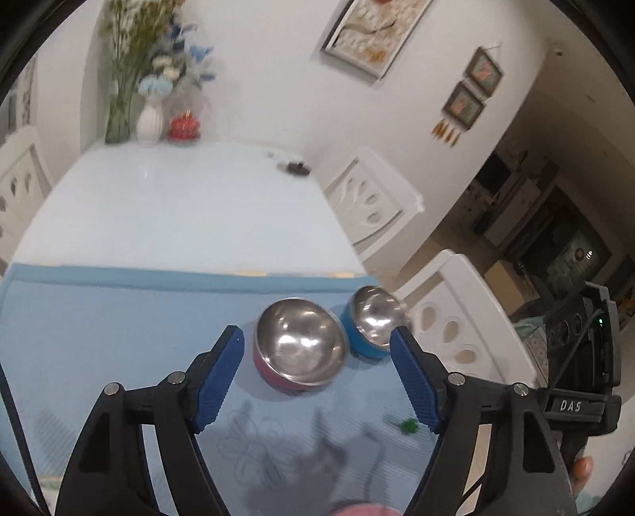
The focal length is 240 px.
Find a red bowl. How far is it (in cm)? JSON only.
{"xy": [301, 347], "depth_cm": 30.5}
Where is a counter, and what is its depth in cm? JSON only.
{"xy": [191, 214], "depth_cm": 42.3}
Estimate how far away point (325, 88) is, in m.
0.67
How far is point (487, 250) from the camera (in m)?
3.64
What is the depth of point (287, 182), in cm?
65.8
